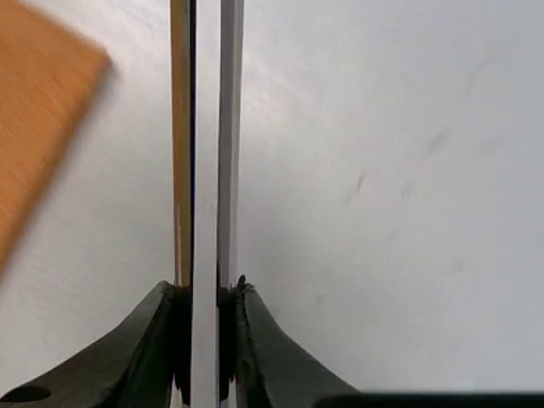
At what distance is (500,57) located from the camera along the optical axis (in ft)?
0.811

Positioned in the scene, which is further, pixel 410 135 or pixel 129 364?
pixel 410 135

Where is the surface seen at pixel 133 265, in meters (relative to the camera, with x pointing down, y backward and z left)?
(0.028, -0.244, 0.063)

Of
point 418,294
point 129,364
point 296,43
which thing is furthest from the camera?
point 418,294

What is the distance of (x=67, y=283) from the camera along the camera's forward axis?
0.796ft

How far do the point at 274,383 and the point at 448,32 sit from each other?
0.207m

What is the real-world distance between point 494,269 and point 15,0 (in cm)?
23.7

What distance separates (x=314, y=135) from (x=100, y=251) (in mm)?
110

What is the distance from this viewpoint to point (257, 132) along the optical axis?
242mm

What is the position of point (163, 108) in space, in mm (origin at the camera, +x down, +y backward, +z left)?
(-41, -236, 48)

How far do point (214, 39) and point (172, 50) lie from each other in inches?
0.72

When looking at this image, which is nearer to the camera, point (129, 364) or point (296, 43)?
point (129, 364)

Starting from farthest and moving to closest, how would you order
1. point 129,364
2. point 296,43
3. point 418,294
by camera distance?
point 418,294 > point 296,43 > point 129,364

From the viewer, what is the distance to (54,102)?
21.4 centimetres

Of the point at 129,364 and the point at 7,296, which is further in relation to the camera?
the point at 7,296

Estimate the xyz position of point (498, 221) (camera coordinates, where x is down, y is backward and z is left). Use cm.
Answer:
(0.8, -25.8, -10.4)

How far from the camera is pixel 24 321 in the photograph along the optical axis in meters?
0.243

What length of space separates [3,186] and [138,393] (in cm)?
17.6

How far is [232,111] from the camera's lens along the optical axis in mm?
239

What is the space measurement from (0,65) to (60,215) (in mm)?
67

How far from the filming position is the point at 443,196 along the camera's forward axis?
25.4 cm

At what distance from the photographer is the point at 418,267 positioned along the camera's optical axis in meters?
0.257

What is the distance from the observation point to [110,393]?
71 mm
